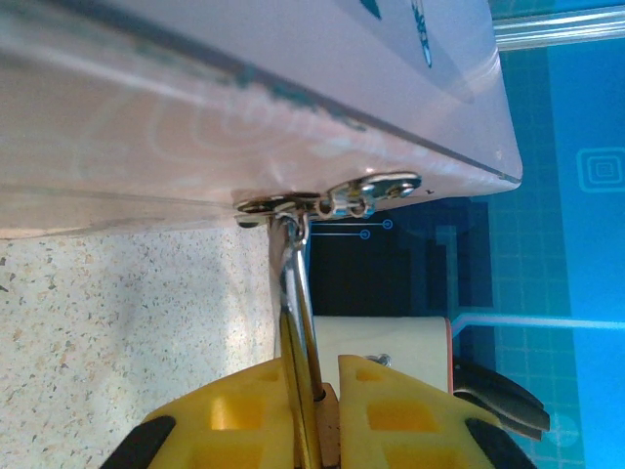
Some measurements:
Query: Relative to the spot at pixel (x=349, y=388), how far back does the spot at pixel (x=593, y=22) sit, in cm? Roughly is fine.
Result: 57
